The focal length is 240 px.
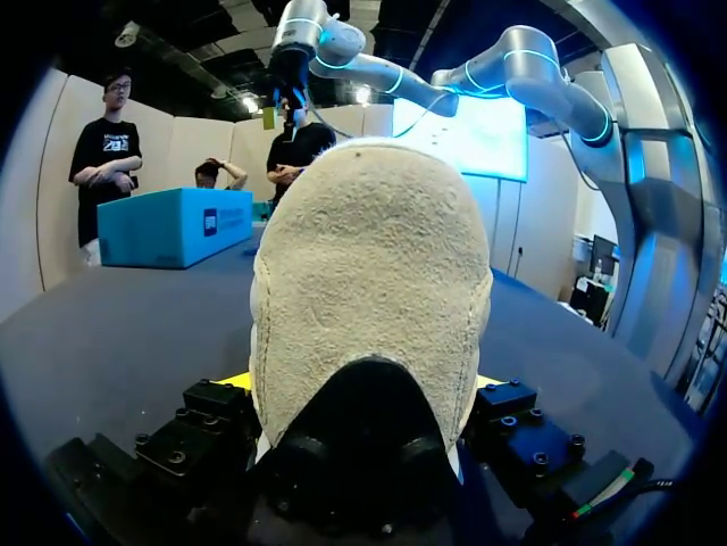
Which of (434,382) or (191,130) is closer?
(434,382)

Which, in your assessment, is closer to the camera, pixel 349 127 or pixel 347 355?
pixel 347 355

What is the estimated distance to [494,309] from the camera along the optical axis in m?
0.280

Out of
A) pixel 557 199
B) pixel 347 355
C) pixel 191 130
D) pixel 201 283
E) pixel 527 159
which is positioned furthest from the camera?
pixel 557 199

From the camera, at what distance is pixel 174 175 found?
66.77 inches

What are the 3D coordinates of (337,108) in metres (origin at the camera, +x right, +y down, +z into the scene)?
(-0.231, -1.656, 1.917)

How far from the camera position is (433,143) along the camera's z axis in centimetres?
152.8

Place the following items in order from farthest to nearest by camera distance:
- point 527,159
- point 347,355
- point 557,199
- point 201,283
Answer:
point 557,199, point 527,159, point 201,283, point 347,355

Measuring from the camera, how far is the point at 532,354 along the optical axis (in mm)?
177

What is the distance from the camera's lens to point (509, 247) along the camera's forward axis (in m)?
2.101

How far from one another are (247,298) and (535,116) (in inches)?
105.82

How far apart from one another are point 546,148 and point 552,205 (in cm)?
63.5

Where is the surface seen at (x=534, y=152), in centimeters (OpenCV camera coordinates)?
(180.5, -130.8, 176.8)

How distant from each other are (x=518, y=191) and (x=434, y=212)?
2578 millimetres

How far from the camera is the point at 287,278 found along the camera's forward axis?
0.212 feet

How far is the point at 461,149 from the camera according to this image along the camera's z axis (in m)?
1.414

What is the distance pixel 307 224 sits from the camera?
0.064 meters

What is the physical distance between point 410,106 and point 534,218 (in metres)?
1.653

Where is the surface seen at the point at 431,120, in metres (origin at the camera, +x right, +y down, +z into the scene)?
(0.525, -1.194, 1.475)

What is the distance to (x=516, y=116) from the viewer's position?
1094 millimetres

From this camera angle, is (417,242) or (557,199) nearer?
(417,242)

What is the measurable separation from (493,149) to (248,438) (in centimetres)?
178.6

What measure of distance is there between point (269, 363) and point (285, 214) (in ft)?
0.143
